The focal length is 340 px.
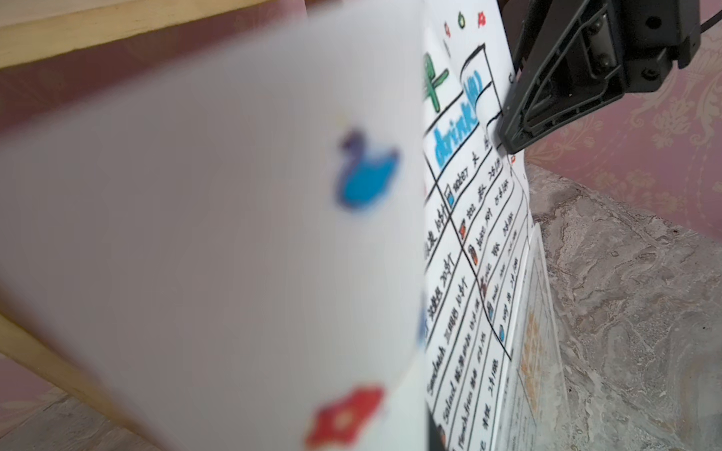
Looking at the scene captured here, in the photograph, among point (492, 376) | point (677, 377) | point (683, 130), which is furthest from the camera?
point (683, 130)

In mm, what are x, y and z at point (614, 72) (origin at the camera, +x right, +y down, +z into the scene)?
(135, -76, 163)

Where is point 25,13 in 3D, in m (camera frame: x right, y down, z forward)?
(-0.166, -0.100, 0.185)

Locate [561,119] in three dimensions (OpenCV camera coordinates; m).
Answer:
(0.109, -0.054, 0.171)

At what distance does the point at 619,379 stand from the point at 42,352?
0.59 metres

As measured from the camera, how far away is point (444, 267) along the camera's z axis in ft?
0.40

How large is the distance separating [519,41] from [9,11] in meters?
0.27

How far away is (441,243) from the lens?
0.12m

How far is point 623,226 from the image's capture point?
0.60 m

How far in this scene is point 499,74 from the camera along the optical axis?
0.525 ft

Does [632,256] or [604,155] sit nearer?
[632,256]

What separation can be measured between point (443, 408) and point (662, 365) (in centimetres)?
51.4

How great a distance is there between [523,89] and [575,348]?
0.44 m

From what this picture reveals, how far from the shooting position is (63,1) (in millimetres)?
203

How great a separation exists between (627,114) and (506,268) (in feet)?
2.17

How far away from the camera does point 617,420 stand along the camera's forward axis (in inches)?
15.41

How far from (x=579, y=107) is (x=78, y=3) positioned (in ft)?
0.91

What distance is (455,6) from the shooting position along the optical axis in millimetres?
136

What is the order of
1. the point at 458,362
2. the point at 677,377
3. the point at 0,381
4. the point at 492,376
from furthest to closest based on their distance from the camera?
1. the point at 0,381
2. the point at 677,377
3. the point at 492,376
4. the point at 458,362

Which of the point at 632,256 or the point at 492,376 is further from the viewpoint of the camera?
the point at 632,256

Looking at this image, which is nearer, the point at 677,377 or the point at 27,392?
the point at 677,377

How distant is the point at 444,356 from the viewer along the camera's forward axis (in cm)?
11.6

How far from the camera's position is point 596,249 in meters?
0.57
